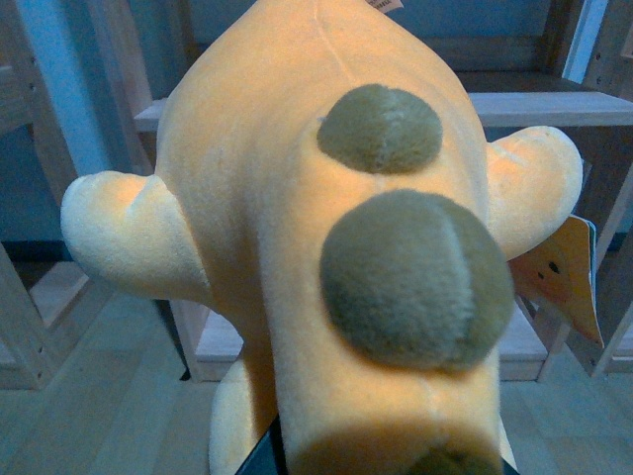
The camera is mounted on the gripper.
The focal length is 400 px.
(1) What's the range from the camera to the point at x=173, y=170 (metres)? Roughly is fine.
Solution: About 0.11 metres from the camera.
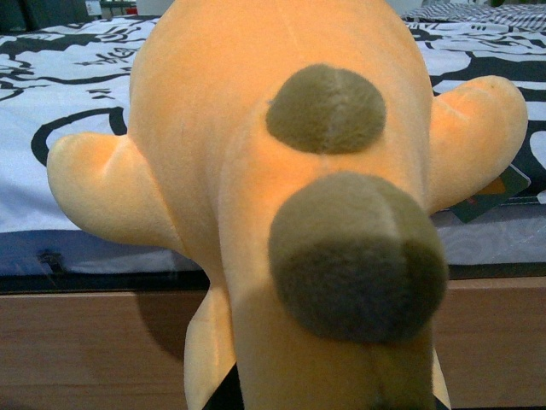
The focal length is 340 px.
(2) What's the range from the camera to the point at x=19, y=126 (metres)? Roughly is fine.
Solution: About 0.23 metres from the camera.
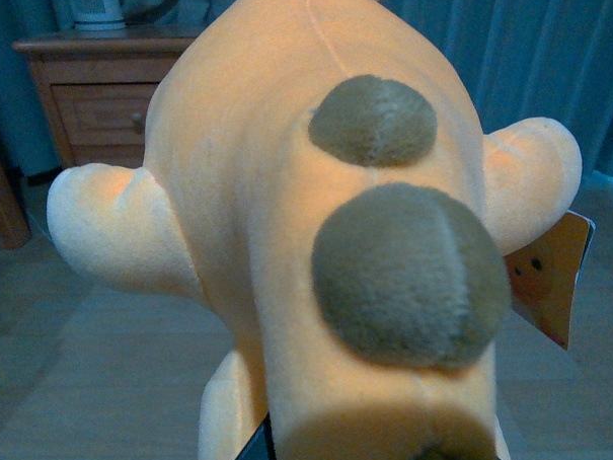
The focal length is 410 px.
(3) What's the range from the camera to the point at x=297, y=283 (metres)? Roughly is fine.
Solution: About 0.06 metres from the camera.
